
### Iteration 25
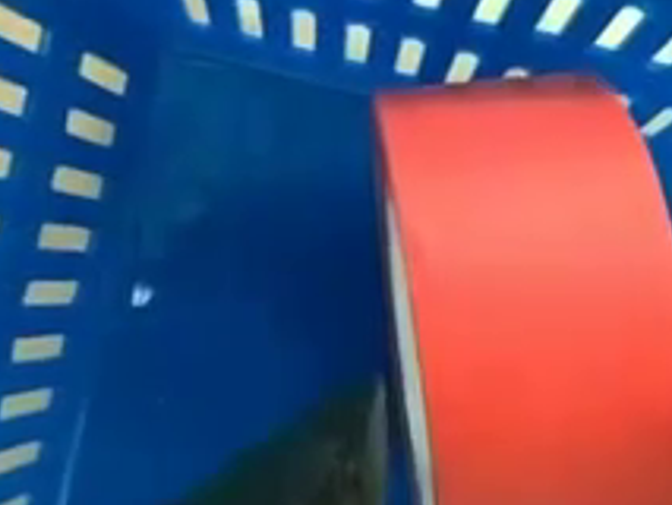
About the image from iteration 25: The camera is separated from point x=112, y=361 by 15 centimeters.

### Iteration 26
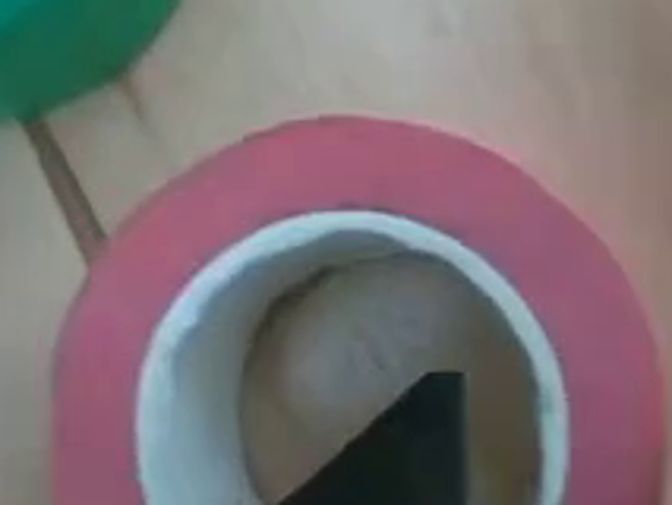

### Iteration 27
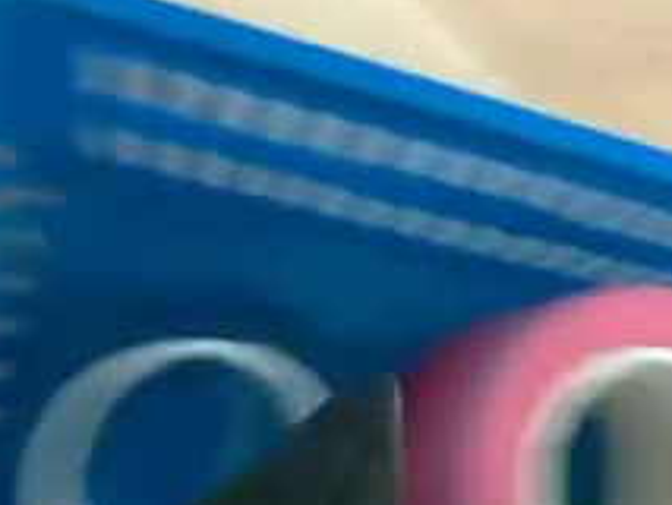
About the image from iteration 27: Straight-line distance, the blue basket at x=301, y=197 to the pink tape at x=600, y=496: 8 centimeters.
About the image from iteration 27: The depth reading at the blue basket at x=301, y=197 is 18 centimeters.
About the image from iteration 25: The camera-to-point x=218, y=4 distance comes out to 13 centimeters.
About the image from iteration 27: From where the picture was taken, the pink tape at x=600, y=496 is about 19 centimeters away.
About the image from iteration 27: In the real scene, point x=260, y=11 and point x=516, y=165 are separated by 7 centimeters, point to point.
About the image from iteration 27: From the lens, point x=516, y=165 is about 16 centimeters away.
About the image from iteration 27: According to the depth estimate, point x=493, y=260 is 19 centimeters from the camera.
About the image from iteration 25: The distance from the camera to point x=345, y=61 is 14 centimeters.
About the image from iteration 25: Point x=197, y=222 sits 15 centimeters from the camera.
